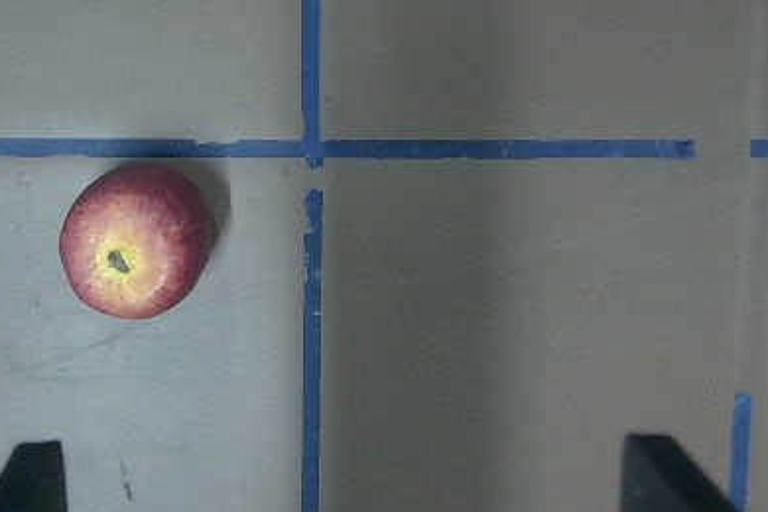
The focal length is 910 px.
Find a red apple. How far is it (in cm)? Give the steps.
Pixel: (136, 235)
Opposite edges: (101, 309), (170, 170)
Size in the image = √((170 - 101)² + (309 - 170)²) = 155 px
Actual size ≈ 7.7 cm
Distance = focal length × actual size / size in the image = 910 × 7.7 / 155 = 45.2 cm
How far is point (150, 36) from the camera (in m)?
0.49
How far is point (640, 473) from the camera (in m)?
0.14
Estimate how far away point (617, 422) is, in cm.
51.0
